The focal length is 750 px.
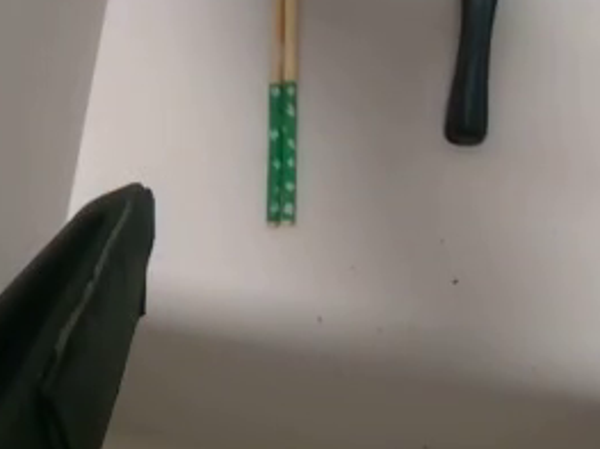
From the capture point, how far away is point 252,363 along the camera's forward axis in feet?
1.24

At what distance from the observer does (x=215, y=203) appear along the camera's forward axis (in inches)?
14.93

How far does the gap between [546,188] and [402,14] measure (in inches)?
4.38

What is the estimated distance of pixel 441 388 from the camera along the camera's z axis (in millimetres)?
365

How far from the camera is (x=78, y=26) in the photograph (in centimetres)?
37.0

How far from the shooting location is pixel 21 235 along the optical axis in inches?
13.95

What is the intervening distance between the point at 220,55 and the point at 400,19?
0.09 meters

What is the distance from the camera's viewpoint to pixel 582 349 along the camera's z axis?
0.36m

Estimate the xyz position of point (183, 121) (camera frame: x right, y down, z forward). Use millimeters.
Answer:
(-57, -51, 380)

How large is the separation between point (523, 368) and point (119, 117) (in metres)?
0.24

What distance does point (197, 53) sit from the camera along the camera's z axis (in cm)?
38.0

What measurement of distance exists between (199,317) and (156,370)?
0.03 m

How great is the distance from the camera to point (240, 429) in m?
0.38

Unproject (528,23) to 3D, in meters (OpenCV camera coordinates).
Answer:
(0.113, -0.099, 0.357)

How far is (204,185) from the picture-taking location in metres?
0.38

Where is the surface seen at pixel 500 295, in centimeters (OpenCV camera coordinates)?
(10.0, 3.5, 36.2)

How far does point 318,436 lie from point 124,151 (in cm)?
17.3

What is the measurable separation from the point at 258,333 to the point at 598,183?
186 mm
